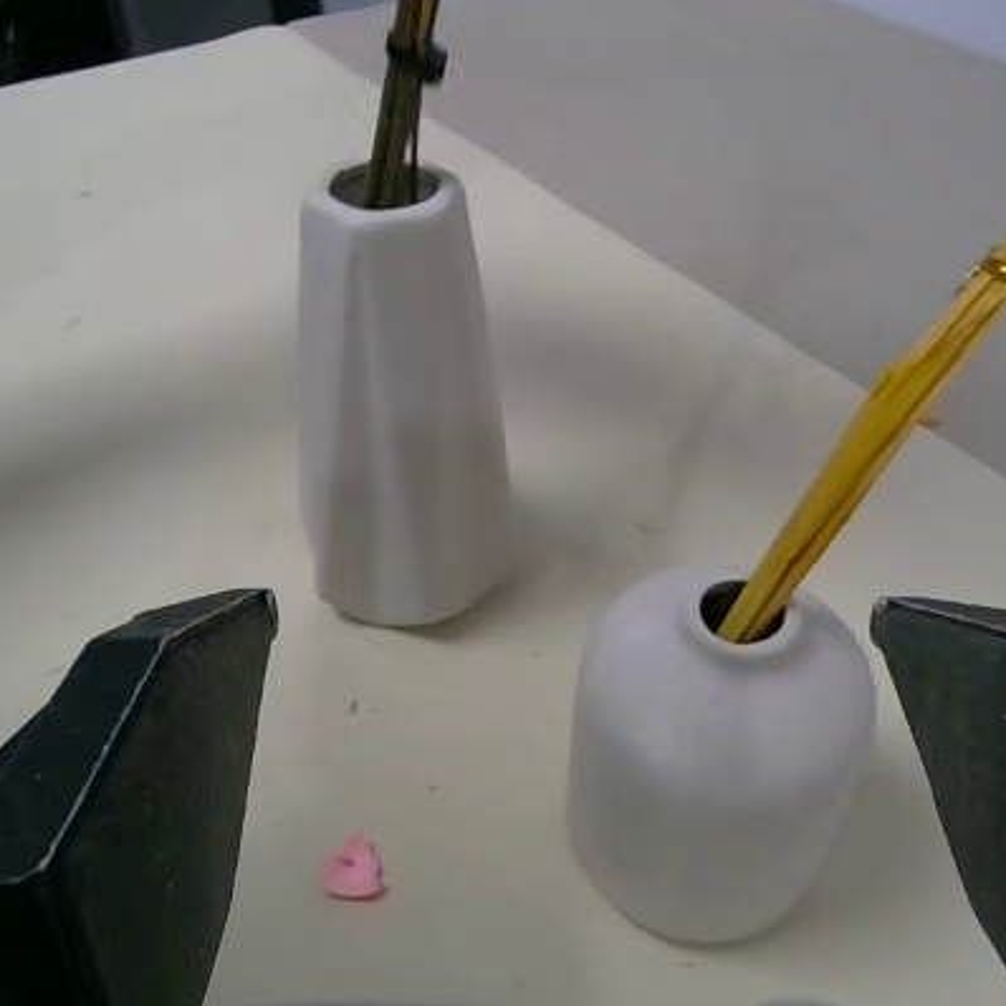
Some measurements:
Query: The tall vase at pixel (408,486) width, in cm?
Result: 5.7 centimeters.
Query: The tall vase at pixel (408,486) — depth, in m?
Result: 0.295 meters.
